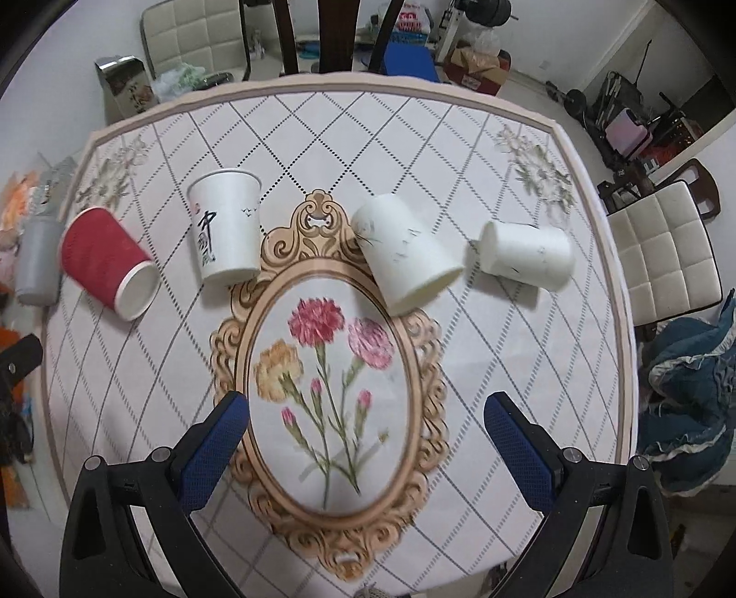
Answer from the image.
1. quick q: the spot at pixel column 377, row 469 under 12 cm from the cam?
Nope.
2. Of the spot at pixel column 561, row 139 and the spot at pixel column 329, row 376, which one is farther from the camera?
The spot at pixel column 561, row 139.
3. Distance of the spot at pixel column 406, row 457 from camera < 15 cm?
Nope.
